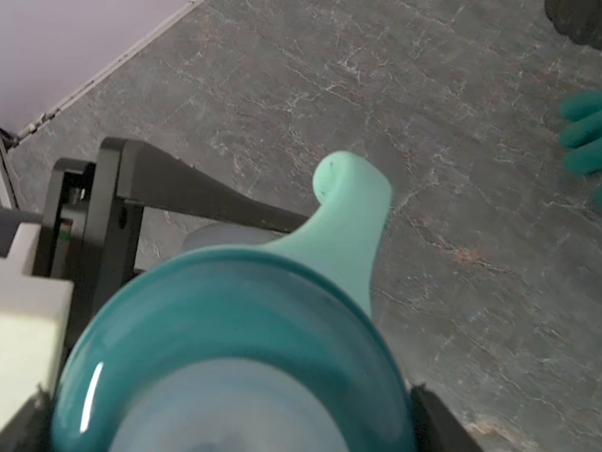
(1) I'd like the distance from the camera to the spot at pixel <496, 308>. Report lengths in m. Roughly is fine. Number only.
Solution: 0.40
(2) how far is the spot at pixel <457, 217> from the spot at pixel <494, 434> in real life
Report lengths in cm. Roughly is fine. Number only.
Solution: 15
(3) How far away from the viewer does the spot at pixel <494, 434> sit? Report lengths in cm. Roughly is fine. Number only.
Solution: 37
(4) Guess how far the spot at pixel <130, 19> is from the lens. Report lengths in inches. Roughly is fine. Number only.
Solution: 22
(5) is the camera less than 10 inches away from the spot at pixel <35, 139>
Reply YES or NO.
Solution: NO
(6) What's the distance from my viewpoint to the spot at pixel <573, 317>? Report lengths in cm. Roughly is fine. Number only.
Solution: 39
